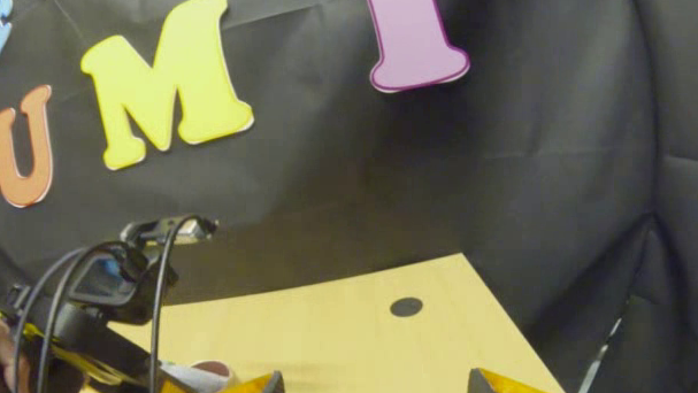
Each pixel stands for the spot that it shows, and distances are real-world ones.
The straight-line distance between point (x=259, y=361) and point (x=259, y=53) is 541 mm.
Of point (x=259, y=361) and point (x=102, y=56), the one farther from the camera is point (x=102, y=56).
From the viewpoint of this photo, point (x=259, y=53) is 571 mm away.
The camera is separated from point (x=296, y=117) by 597 mm.
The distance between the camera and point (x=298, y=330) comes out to 555 mm.
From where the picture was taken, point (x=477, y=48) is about 549 mm away.
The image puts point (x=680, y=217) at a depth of 505 mm.
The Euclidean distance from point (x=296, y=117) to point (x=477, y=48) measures 319 mm.
